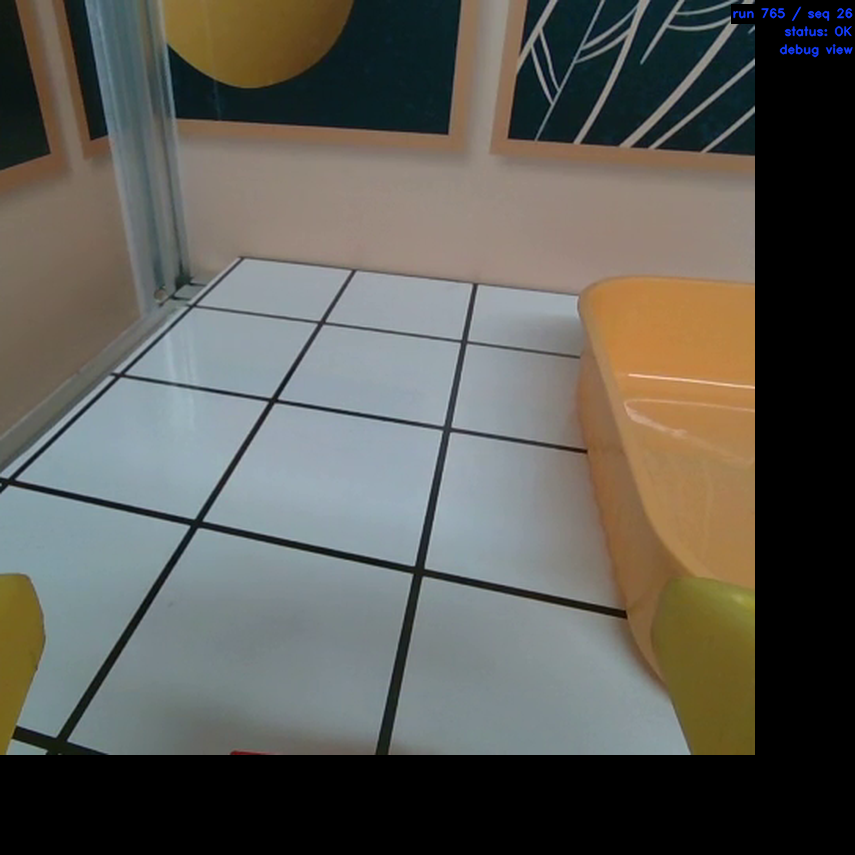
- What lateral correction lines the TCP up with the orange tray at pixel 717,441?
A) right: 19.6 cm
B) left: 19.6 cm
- A
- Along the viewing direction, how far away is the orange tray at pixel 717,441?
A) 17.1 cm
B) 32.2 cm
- B
